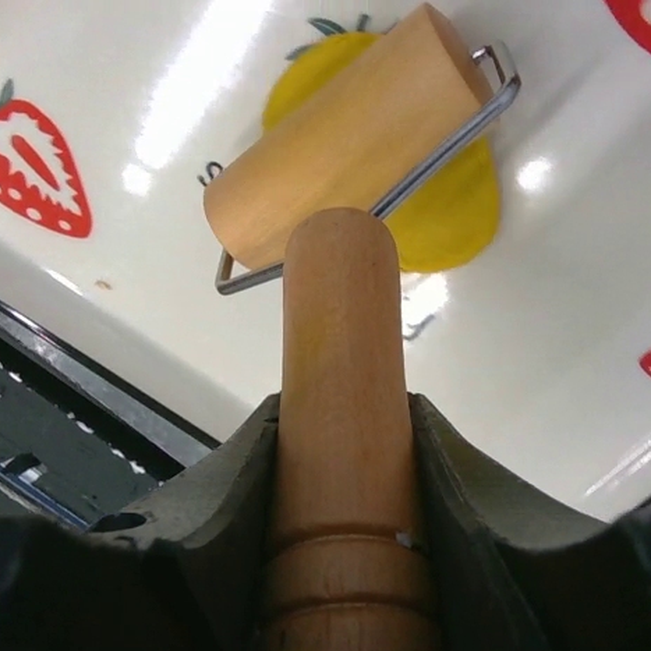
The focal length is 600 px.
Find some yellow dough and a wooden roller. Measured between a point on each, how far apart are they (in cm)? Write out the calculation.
Yellow dough: pixel (442, 223), depth ≈ 21.9 cm
Wooden roller: pixel (347, 145), depth ≈ 17.7 cm
Offset across the image ≈ 3.7 cm
Depth offset = 21.9 - 17.7 = 4.2 cm
Distance = √(offset across the image² + depth offset²) = √(3.7² + 4.2²) = 5.6 cm
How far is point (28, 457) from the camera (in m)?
0.316
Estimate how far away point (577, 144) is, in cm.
20.7
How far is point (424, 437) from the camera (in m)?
0.115
